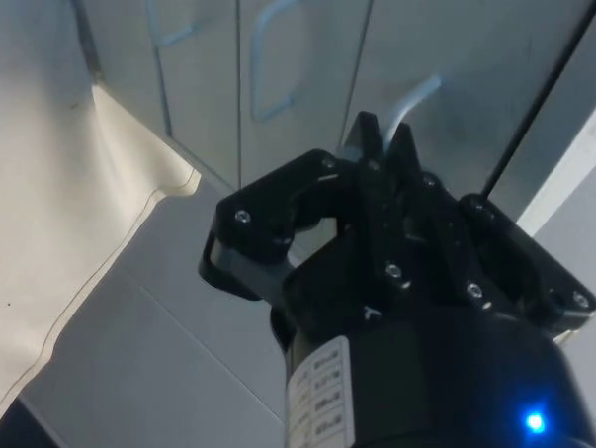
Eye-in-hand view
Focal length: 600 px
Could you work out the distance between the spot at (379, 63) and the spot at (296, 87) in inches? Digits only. 2.5
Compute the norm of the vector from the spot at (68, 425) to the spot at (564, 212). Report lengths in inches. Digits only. 46.1
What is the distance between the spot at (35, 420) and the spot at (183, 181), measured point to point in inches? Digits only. 42.0
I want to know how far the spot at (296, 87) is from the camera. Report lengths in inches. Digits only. 12.4
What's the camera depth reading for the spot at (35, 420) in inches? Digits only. 56.6
